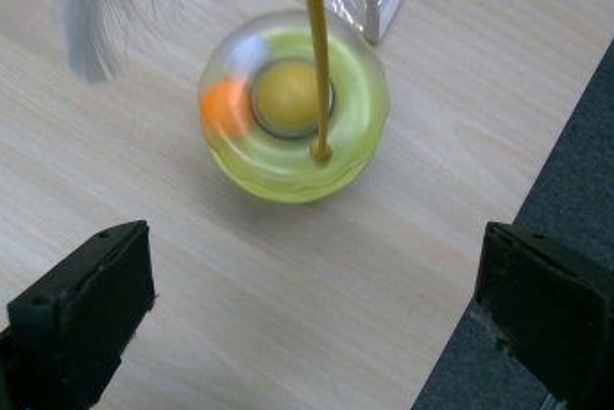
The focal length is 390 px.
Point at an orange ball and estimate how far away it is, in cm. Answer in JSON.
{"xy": [224, 102], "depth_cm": 17.5}
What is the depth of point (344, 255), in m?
0.222
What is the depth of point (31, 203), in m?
0.218
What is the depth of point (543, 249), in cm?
7.7
